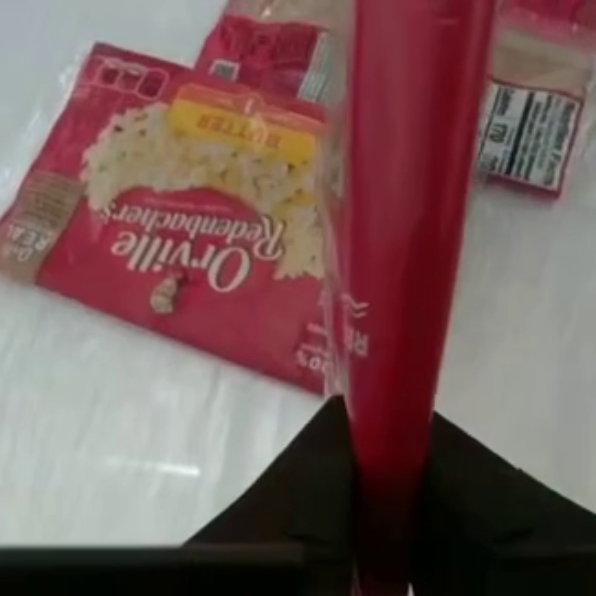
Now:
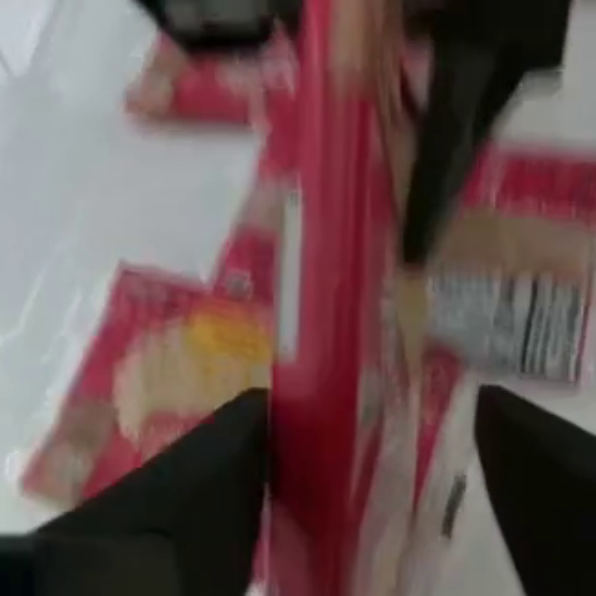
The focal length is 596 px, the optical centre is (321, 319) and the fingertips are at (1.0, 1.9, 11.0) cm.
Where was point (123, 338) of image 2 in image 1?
[95, 119]
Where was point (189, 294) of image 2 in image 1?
[170, 76]
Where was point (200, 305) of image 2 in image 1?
[182, 89]
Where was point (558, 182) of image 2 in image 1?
out of view
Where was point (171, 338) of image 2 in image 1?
[149, 120]
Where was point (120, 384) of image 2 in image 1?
[89, 164]
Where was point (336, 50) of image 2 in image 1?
out of view
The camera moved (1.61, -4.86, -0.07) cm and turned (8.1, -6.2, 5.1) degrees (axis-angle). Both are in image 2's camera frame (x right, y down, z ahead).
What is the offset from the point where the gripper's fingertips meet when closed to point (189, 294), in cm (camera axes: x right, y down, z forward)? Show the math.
Same point in image 1: (170, 76)
Lens distortion: small
Without the rotation = (170, 76) rotated by (-8.1, 6.2, -5.1) degrees = (226, 184)
Parallax in y = 184 - 294 = -110 px
Pixels from centre = 184 - 319 = -135 px
Depth = (focal length * move down - pixels from centre * move ahead) / parallax = (596 * (-4.86) - (-135) * (-0.07)) / (-110) = (-2896.56 - 9.45) / (-110) = -2906.01 / (-110) = 26.4 cm
Right of the camera = (x - centre x) * depth / focal length = (189 - 321) * 26.4 / 596 = -5.8 cm
Down from the camera = (y - centre y) * depth / focal length = (294 - 319) * 26.4 / 596 = -1.1 cm
Offset = (right, down, depth) - fingertips = (-5.8, -1.1, 26.4) - (1.0, 1.9, 11.0) = (-6.8, -3.0, 15.4) cm
Between the fingers? no
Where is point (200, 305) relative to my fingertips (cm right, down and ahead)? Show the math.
Same point in image 1: (182, 89)
Lens distortion: small
Without the rotation = (182, 89) rotated by (-8.1, 6.2, -5.1) degrees = (238, 194)
Parallax in y = 194 - 305 = -111 px
Pixels from centre = 194 - 319 = -125 px
Depth = (focal length * move down - pixels from centre * move ahead) / parallax = (596 * (-4.86) - (-125) * (-0.07)) / (-111) = (-2896.56 - 8.75) / (-111) = -2905.31 / (-111) = 26.2 cm
Right of the camera = (x - centre x) * depth / focal length = (200 - 321) * 26.2 / 596 = -5.3 cm
Down from the camera = (y - centre y) * depth / focal length = (305 - 319) * 26.2 / 596 = -0.6 cm
Offset = (right, down, depth) - fingertips = (-5.3, -0.6, 26.2) - (1.0, 1.9, 11.0) = (-6.3, -2.5, 15.2) cm
Between the fingers? no
